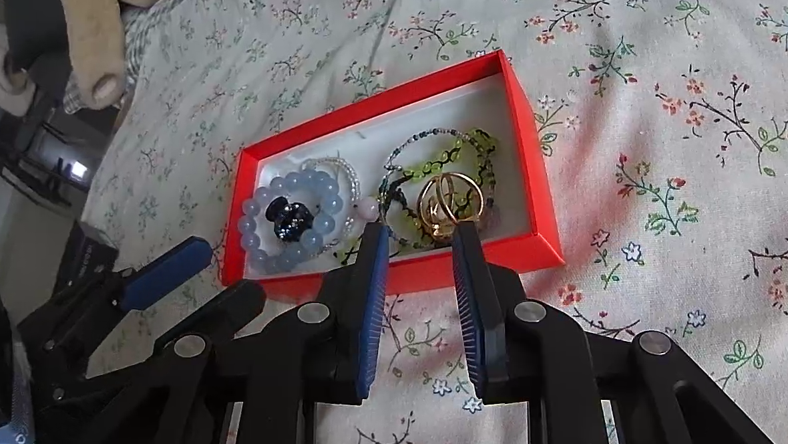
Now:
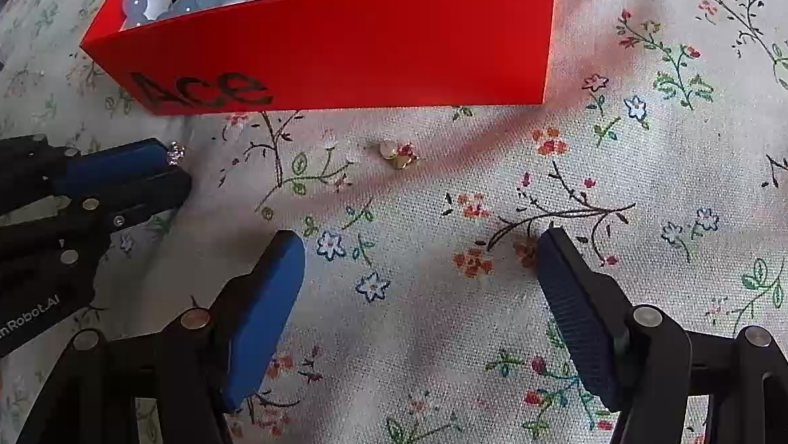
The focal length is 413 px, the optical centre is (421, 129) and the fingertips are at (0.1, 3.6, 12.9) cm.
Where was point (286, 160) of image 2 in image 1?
[399, 333]
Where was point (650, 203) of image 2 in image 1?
[651, 317]
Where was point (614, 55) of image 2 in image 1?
[613, 207]
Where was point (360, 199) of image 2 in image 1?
[454, 355]
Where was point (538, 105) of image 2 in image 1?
[560, 266]
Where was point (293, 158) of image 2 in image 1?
[404, 332]
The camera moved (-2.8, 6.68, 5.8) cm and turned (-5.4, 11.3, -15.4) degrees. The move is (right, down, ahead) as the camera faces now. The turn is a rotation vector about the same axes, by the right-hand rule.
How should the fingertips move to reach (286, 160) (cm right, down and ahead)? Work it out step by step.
In image 1: (399, 333)
Lens distortion: too large to triangulate
Depth ≈ 14.3 cm
Right of the camera ≈ -4.9 cm
Down from the camera ≈ 1.1 cm
Offset = (right, down, depth) - fingertips = (-4.9, 1.1, 14.3) - (0.1, 3.6, 12.9) = (-5.0, -2.5, 1.4) cm
Between the fingers? no
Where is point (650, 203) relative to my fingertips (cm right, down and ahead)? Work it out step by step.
In image 1: (651, 317)
Lens distortion: too large to triangulate
Depth ≈ 11.9 cm
Right of the camera ≈ 7.5 cm
Down from the camera ≈ 2.4 cm
Offset = (right, down, depth) - fingertips = (7.5, 2.4, 11.9) - (0.1, 3.6, 12.9) = (7.4, -1.2, -1.0) cm
Between the fingers? no
